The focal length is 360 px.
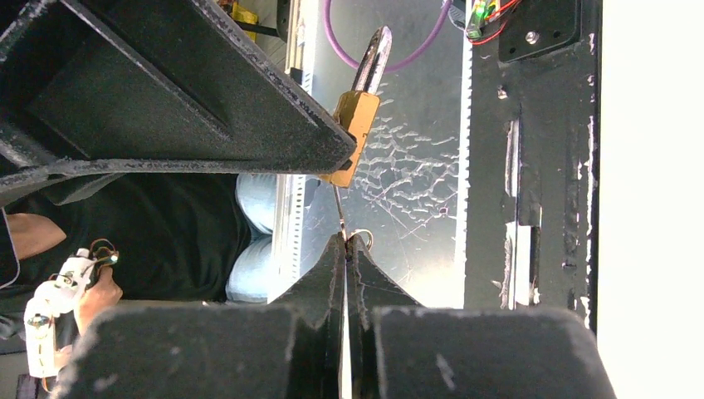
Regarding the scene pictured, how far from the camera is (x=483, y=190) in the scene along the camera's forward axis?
1.175 ft

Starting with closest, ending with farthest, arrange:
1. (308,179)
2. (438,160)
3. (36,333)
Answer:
(438,160) < (308,179) < (36,333)

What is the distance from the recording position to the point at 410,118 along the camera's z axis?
1.477ft

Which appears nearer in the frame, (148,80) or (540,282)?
(148,80)

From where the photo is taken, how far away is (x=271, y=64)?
0.324ft

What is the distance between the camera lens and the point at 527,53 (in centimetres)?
32.9

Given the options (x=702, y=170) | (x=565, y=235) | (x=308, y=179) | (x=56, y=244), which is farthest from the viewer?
(x=56, y=244)

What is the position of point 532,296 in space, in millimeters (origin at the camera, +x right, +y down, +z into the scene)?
(160, 84, 313)

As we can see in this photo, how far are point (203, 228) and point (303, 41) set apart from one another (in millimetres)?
509

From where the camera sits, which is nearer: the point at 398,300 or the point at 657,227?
the point at 398,300

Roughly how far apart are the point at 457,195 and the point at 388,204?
10.7 cm

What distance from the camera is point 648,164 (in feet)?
0.84

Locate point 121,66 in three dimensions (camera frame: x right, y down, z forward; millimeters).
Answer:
(-62, -36, 96)

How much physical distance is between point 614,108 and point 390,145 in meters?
0.25

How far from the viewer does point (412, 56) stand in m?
0.46

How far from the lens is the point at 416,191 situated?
1.414 ft

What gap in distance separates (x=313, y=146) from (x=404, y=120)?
372mm

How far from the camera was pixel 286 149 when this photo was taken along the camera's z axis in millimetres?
107

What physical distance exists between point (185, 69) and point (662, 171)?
0.30 m

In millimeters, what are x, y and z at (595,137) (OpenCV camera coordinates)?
(196, -50, 285)

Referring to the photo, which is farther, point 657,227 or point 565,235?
point 565,235

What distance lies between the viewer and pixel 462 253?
0.37 metres

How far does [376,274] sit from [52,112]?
100mm
